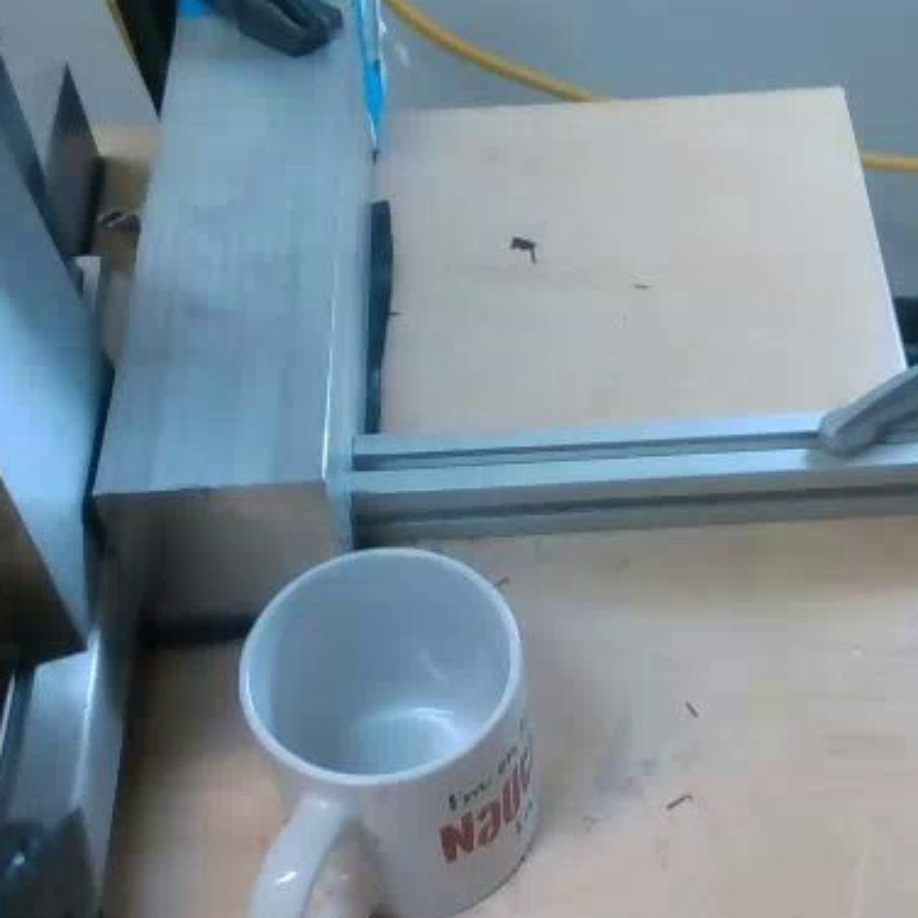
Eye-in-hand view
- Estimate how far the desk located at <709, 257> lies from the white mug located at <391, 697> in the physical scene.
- Going straight from the white mug located at <391, 697> to the desk located at <709, 257> covers 27.8 centimeters.
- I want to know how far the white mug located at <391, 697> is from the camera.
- Relative to the camera, the white mug located at <391, 697> sits at a depth of 48.7 centimeters.
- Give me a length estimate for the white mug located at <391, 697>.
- Measured end to end, the white mug located at <391, 697> is approximately 11.5 centimeters.
